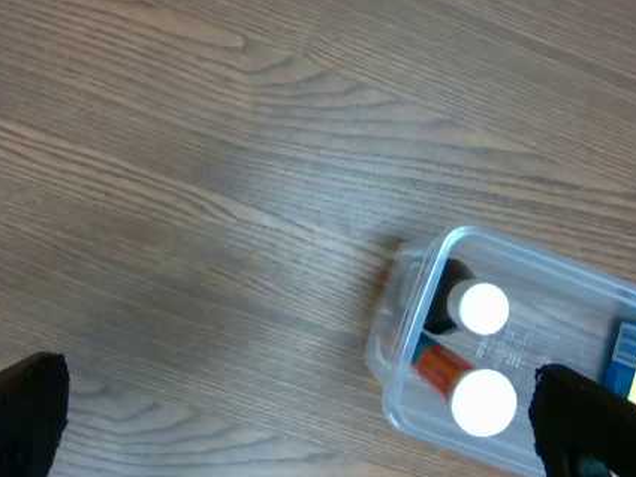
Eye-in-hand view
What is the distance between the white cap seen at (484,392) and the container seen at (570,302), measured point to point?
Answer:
20.7cm
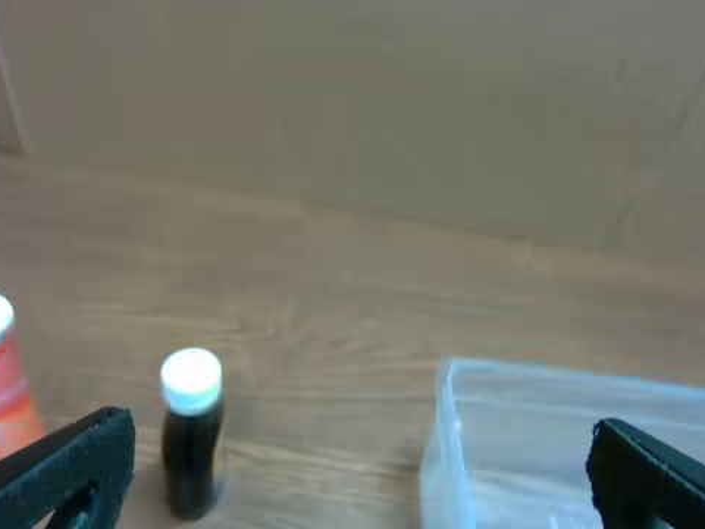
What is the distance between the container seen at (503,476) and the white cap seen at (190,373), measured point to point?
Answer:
24.2cm
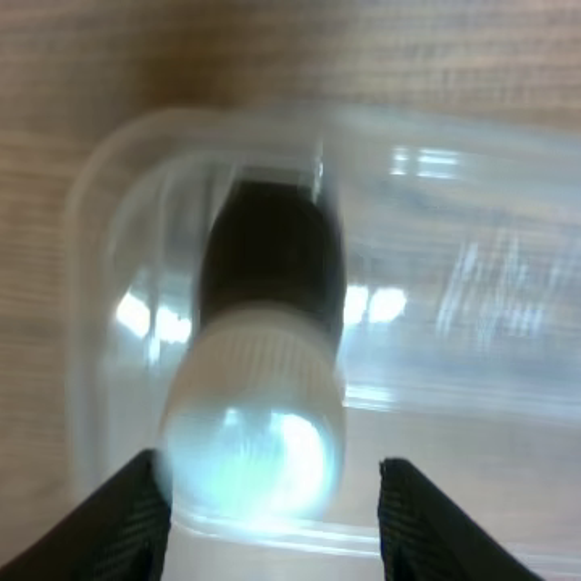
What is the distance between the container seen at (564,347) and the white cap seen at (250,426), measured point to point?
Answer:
17.5cm
